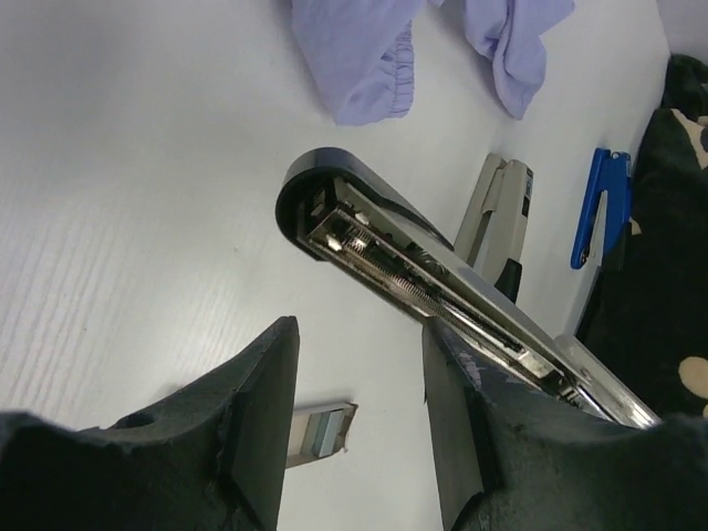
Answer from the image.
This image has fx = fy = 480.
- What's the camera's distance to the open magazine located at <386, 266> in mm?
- ~145 mm.
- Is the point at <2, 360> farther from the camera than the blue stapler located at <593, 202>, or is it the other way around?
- The blue stapler located at <593, 202>.
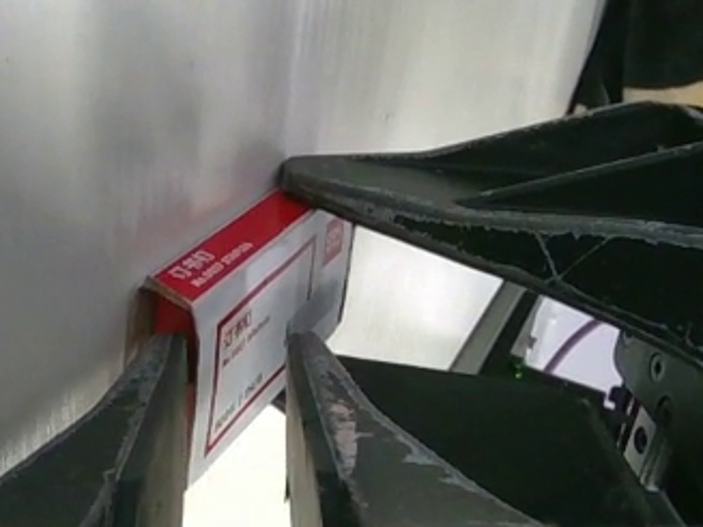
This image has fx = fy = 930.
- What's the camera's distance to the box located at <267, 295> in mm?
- ~170 mm.
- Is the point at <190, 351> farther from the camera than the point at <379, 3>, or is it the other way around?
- The point at <379, 3>.
